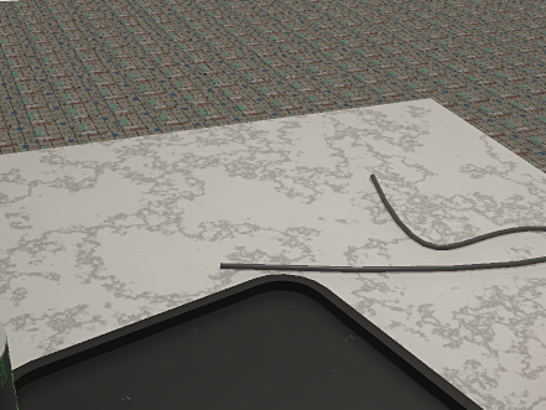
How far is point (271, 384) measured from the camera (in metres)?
0.451

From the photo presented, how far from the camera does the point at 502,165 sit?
28.30 inches

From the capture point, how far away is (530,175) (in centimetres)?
70.4

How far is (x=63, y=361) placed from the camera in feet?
1.485

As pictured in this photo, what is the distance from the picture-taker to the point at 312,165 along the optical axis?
2.309ft

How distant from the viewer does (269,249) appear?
58.1 centimetres

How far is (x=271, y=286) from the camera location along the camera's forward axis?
52.9 centimetres

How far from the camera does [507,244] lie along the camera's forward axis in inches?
23.62

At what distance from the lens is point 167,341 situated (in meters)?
0.480
